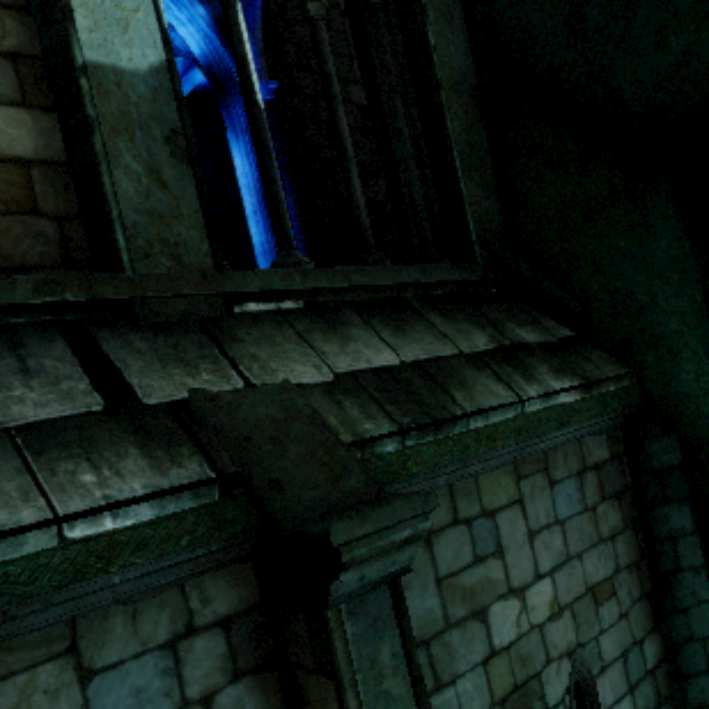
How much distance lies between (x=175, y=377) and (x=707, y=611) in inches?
208

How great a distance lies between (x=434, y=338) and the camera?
18.7ft

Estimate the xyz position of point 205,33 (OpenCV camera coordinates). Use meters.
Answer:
(-1.57, -3.60, 9.20)

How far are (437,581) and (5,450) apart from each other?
271 cm

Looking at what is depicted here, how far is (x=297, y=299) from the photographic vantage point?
5.43 metres

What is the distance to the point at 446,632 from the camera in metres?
4.80

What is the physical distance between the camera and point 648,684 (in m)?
6.10

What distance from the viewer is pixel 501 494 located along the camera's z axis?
5.40 metres

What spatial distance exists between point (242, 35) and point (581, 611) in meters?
5.30

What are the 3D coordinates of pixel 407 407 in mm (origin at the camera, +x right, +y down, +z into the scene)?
(386, 370, 4848)

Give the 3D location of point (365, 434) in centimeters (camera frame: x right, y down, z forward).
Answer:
(11, 51, 447)

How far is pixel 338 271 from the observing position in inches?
221

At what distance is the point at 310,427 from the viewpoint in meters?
4.35

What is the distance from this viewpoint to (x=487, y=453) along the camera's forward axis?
5.12 m

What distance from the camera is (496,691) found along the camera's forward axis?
496 cm

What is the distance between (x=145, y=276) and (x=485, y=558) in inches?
116

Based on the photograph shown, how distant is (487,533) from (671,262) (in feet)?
9.63

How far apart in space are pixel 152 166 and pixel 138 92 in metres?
0.46
